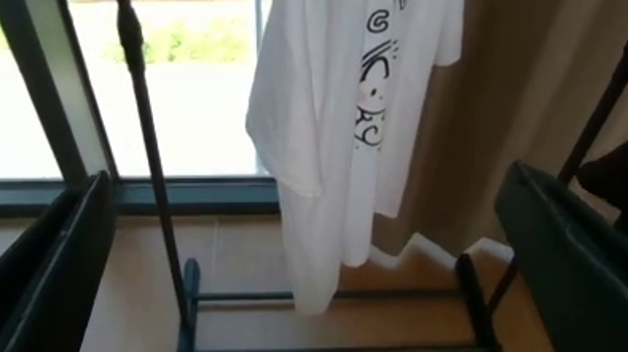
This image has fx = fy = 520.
**Estimate the real-world distance between the point at (515,335) and the point at (286,303).**
Close to 0.59 meters.

**Hey, which is nearer the camera, the point at (123,182) or the point at (515,335)?**
Going with the point at (515,335).

**How far is the point at (123,182) from the point at (262,269)?**
I'd say 0.54 meters.

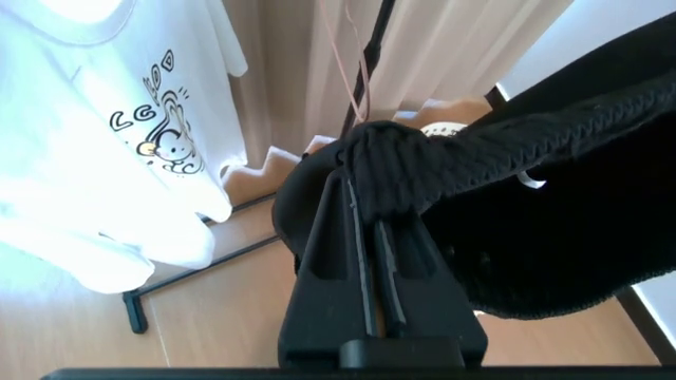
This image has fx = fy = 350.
**Estimate the real-world distance between the point at (183,245) and the point at (40,132).**
Close to 0.42 meters.

**Hey, which is nearer the camera, the point at (181,139) or the point at (79,309)?**
Going with the point at (181,139).

**How far is the point at (181,139) from the point at (645,321)?**
I'd say 1.70 meters.

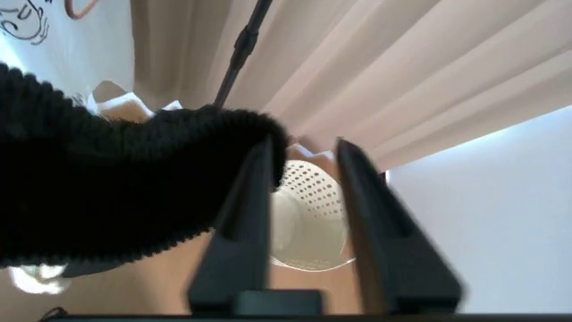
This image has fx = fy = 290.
**Estimate the real-world distance between the point at (530,174) and the point at (478,288).**
Close to 0.40 meters.

**Hey, which is nearer the camera, the point at (340,284) or the point at (473,296)?**
Going with the point at (473,296).

**How far is the point at (499,135) from the point at (361,13)?**
I'd say 0.70 meters.

